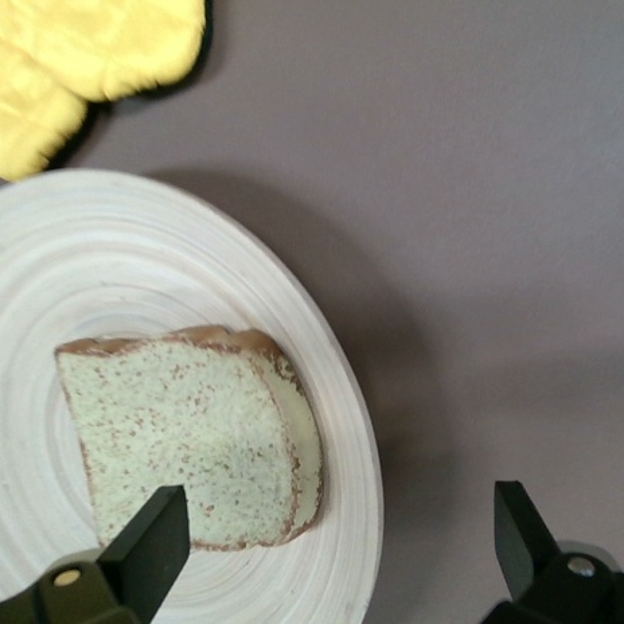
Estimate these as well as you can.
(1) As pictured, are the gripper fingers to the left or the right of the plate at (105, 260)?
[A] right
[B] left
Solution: A
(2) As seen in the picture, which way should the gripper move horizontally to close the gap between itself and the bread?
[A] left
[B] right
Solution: A
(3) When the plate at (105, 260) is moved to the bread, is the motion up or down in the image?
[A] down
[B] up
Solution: A
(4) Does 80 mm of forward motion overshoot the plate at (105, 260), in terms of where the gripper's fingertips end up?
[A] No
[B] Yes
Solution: A
